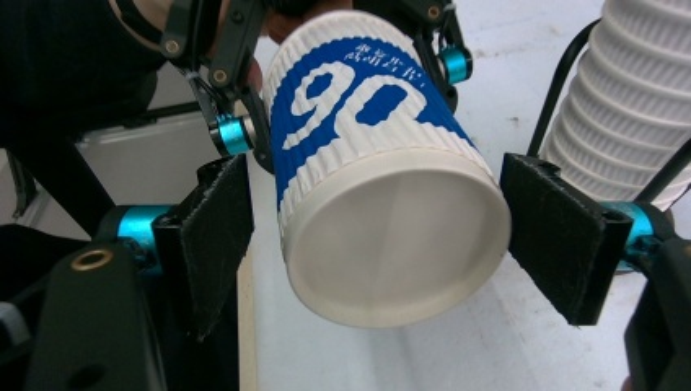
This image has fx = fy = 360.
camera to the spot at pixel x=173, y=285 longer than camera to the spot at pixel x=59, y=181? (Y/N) N.
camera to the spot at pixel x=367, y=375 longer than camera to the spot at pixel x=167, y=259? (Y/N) Y.
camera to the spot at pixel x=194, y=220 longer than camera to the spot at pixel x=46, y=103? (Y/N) N.
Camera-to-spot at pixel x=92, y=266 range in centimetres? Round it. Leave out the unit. 6
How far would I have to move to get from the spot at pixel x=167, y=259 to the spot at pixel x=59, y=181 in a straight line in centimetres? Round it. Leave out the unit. 40
